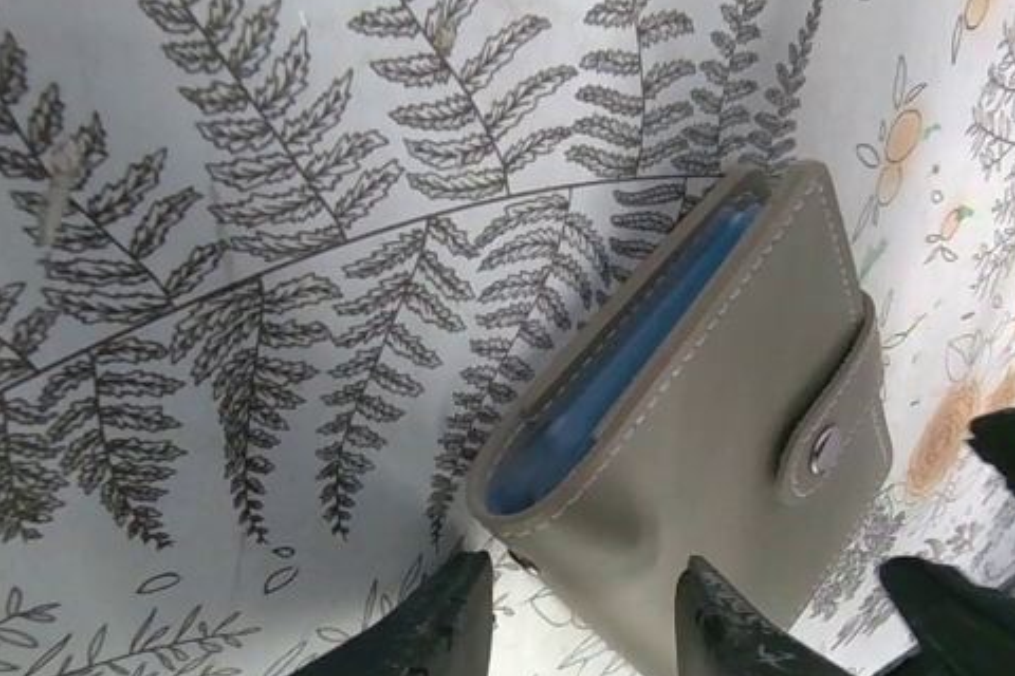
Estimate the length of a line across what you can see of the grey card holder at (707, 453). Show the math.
Actual size ≈ 7.7 cm
Opposite edges: (570, 602), (859, 288)
Size in the image = √((859 − 570)² + (602 − 288)²) = 427 px
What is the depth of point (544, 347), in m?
0.140
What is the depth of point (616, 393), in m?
0.137
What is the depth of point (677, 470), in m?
0.145
